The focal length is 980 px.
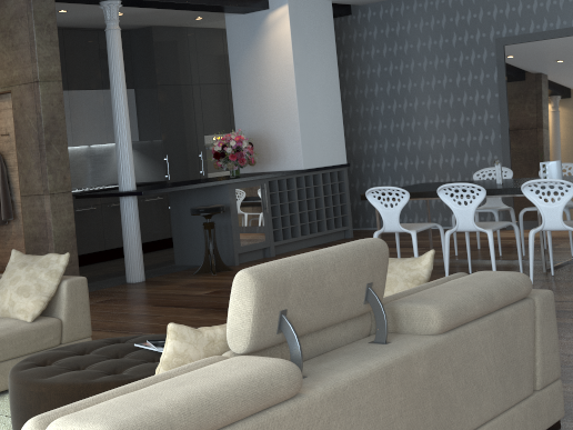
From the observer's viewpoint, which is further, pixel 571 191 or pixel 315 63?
pixel 315 63

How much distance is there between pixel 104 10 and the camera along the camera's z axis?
389 inches

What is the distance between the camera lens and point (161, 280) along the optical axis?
10.0 metres

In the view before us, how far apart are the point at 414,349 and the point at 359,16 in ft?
33.5

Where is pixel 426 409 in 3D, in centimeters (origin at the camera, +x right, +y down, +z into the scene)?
(47, 65, 342)

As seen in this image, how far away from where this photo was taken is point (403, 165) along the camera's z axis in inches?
512

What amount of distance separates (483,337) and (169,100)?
9.86m

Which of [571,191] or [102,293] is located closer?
[571,191]

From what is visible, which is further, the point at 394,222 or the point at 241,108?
the point at 241,108

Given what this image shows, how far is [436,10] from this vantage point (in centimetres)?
1243

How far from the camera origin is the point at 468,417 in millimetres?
3649

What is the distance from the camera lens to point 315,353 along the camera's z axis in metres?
3.40

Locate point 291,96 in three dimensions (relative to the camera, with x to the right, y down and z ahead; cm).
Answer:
(6, -141, 1169)

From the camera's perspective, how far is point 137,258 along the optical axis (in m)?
10.0

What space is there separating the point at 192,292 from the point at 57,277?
3155mm

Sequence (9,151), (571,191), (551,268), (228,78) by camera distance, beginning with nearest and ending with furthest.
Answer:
(571,191), (551,268), (9,151), (228,78)

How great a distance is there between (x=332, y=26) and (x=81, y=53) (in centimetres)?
324

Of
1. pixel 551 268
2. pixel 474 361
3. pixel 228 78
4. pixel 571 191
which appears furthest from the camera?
pixel 228 78

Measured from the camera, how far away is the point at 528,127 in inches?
465

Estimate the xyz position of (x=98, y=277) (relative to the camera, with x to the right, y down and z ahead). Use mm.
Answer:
(-2061, 682, 10752)

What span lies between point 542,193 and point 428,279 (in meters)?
4.38

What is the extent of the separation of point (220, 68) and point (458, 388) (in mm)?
10874

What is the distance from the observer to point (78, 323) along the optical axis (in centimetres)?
602
